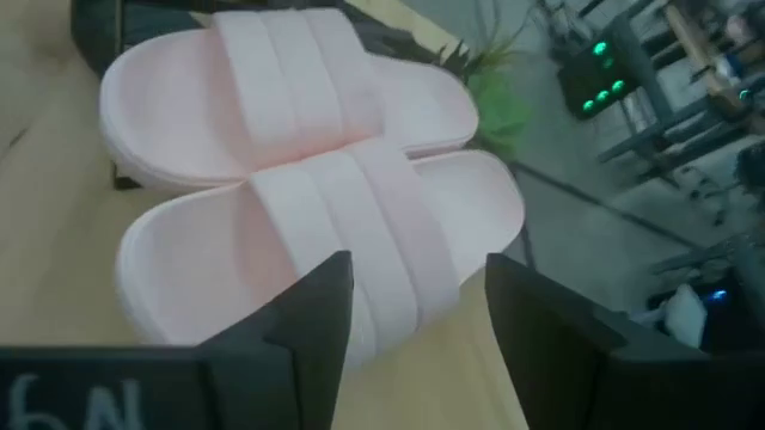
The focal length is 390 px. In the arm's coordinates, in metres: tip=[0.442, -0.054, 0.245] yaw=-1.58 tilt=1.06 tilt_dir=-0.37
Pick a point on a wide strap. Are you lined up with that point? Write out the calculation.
Wide strap: at (299, 59)
Where the gripper would land if lowered vertically: (216, 401)
Error right in the picture ≈ -0.037 m (measured in the arm's xy plane; from this camera angle, the point appears right of the landing spot)
Error up in the picture ≈ 0.124 m
Picture right, in the arm's axes = (cos(yaw), sin(yaw)) = (cos(-1.58), sin(-1.58)) = (-0.009, -1.000)
Picture up, in the arm's axes = (-sin(yaw), cos(yaw)) = (1.000, -0.009)
Move = error right · picture right + error up · picture up = -0.037 · (-0.009, -1.000) + 0.124 · (1.000, -0.009) = (0.124, 0.036) m
Goal = tip + move = (0.442, -0.054) + (0.124, 0.036) = (0.566, -0.018) m
Distance to move = √(0.124² + 0.036²) = 0.129 m
Lined up (within 0.02 m)? 0.129 ≥ 0.02, so no
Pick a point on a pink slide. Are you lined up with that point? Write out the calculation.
Pink slide: at (221, 246)
Where the gripper would land if lowered vertically: (216, 401)
Error right in the picture ≈ -0.045 m
Error up in the picture ≈ 0.031 m
Picture right, in the arm's axes = (cos(yaw), sin(yaw)) = (cos(-1.58), sin(-1.58)) = (-0.009, -1.000)
Picture up, in the arm's axes = (-sin(yaw), cos(yaw)) = (1.000, -0.009)
Move = error right · picture right + error up · picture up = -0.045 · (-0.009, -1.000) + 0.031 · (1.000, -0.009) = (0.031, 0.045) m
Goal = tip + move = (0.442, -0.054) + (0.031, 0.045) = (0.473, -0.009) m
Distance to move = √(0.031² + 0.045²) = 0.055 m
Lined up (within 0.02 m)? 0.055 ≥ 0.02, so no
